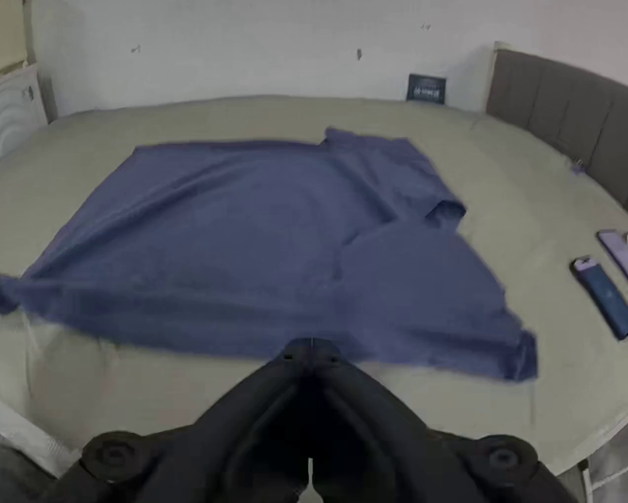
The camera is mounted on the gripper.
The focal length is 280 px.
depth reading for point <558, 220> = 0.38 m
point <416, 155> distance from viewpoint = 0.51 m
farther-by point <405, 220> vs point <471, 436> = 0.18 m
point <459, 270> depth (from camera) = 0.28 m
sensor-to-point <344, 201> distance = 0.40 m
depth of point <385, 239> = 0.33 m
